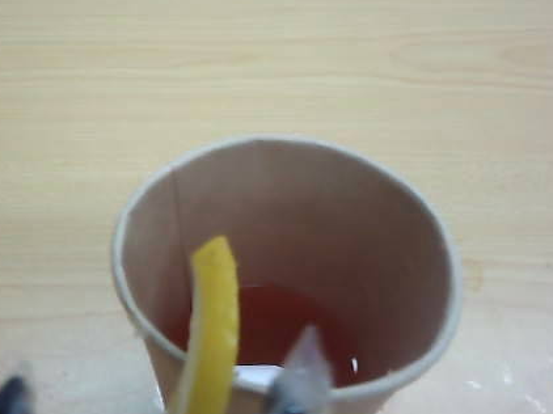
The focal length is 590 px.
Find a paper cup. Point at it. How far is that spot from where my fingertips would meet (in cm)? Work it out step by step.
Where the fingertips would meet: pixel (143, 401), depth: about 9.5 cm
Paper cup: pixel (319, 223), depth: about 16.4 cm
Forward = object depth - fingertip depth = 16.4 - 9.5 = 6.9 cm
Right of the fingertips: about 4.2 cm
Down from the fingertips: about -2.1 cm
Total distance = sqrt(forward^2 + right^2 + down^2) = sqrt(6.9^2 + 4.2^2 + (-2.1)^2) = 8.3 cm
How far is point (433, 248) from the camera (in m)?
0.138
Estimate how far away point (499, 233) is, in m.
0.254
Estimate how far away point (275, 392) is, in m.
0.093
